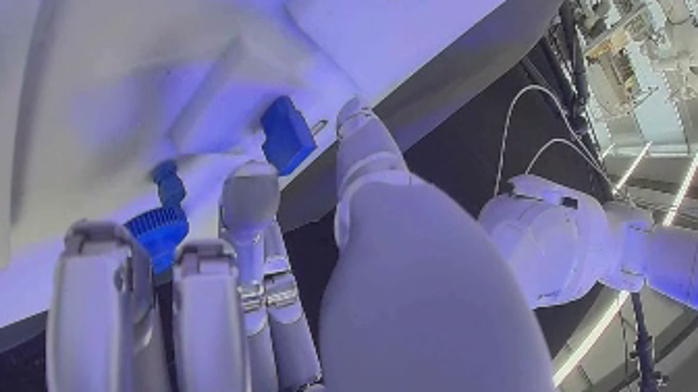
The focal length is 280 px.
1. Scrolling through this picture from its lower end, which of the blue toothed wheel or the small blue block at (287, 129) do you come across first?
The blue toothed wheel.
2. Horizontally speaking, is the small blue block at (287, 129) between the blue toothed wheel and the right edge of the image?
Yes.
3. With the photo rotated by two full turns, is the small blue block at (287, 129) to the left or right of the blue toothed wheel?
Right.
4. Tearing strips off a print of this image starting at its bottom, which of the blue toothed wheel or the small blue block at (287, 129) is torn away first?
The blue toothed wheel.
